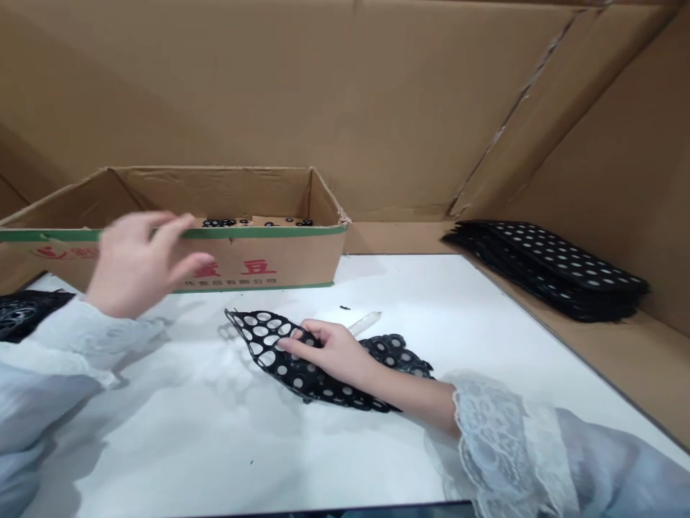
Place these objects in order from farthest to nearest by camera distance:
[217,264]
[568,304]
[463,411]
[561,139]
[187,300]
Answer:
[561,139], [568,304], [187,300], [217,264], [463,411]

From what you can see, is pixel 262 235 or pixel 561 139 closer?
pixel 262 235

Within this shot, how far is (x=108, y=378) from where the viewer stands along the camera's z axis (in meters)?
0.159

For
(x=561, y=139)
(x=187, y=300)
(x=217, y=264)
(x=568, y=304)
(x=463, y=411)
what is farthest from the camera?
(x=561, y=139)

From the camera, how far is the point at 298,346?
0.754 ft

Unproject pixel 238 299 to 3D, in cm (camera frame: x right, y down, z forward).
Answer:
(-17.4, 8.7, 34.3)

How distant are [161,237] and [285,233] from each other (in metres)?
0.127

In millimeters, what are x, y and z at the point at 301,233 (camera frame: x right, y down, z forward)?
(-54, -41, 269)

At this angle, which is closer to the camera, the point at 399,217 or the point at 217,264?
the point at 217,264

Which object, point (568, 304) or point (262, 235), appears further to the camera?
point (568, 304)

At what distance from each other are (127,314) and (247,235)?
0.154m

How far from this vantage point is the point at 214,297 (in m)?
0.340

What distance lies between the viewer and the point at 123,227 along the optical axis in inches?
6.95

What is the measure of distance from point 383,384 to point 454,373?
0.340ft

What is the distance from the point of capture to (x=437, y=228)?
0.645 metres

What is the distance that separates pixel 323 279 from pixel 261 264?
123 millimetres

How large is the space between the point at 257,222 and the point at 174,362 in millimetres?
408

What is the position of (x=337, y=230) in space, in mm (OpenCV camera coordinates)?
(-12, -47, 282)

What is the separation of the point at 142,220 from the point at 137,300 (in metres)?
0.101

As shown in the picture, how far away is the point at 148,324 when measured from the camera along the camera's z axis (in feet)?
0.591

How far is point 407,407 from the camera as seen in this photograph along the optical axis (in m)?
0.223

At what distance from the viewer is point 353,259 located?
1.578ft

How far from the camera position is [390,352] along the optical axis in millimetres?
301
